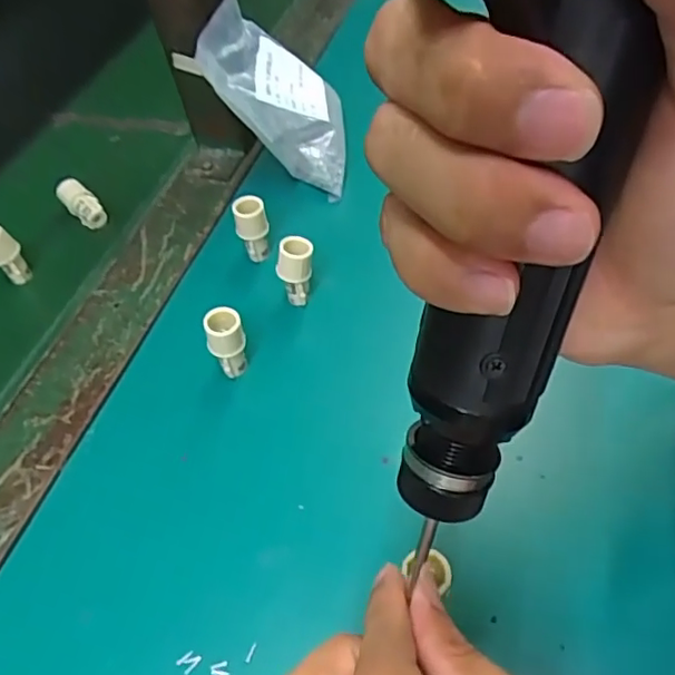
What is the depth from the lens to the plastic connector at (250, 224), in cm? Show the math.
Edges: (245, 195), (257, 262)
Actual size across the view: about 4.2 cm
Apparent size = sqrt((257 - 245)^2 + (262 - 195)^2) = 68 px
Focal length: about 650 px
Depth = focal length * actual size / apparent size = 650 * 4.2 / 68 = 40.1 cm
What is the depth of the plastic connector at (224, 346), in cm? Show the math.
Edges: (220, 306), (233, 378)
Actual size across the view: about 3.9 cm
Apparent size = sqrt((233 - 220)^2 + (378 - 306)^2) = 73 px
Depth = focal length * actual size / apparent size = 650 * 3.9 / 73 = 34.7 cm
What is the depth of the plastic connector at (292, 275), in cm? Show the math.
Edges: (301, 236), (292, 305)
Actual size across the view: about 4.0 cm
Apparent size = sqrt((301 - 292)^2 + (305 - 236)^2) = 70 px
Depth = focal length * actual size / apparent size = 650 * 4.0 / 70 = 37.1 cm
